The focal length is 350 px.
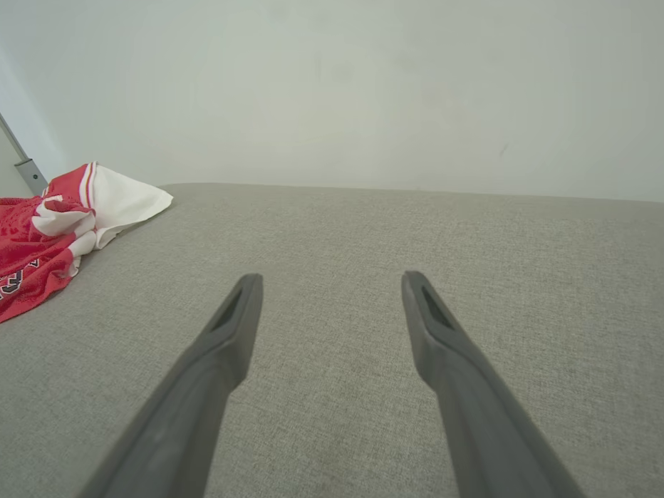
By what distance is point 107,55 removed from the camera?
2.393ft

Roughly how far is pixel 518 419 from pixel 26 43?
1.18 metres

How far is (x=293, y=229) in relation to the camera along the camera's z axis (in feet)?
1.16

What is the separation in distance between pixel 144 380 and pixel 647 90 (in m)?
0.57

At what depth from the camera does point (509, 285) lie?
227 mm

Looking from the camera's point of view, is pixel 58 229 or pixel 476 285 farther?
pixel 58 229

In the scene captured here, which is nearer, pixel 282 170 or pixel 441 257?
pixel 441 257

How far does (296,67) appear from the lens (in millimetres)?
564

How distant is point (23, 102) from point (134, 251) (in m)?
0.87

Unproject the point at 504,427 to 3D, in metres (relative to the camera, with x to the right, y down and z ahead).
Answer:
(0.032, 0.033, 0.060)

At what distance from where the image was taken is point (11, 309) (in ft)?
1.08

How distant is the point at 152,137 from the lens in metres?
0.79

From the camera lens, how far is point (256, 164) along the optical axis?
0.70 metres

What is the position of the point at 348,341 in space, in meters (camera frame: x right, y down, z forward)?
(0.010, 0.058, 0.215)

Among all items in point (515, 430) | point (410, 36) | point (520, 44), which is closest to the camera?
point (515, 430)

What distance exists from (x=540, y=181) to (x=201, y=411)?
1.745 ft

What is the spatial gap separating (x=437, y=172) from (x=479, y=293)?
0.35 m

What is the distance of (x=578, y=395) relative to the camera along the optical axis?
0.16 m

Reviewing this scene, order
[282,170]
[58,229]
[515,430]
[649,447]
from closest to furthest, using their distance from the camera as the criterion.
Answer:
[515,430]
[649,447]
[58,229]
[282,170]

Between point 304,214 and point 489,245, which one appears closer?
point 489,245

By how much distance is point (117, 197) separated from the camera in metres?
0.46

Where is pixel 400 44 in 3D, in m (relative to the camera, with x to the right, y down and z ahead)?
(0.093, -0.275, 0.480)

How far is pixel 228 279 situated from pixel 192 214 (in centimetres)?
18.2
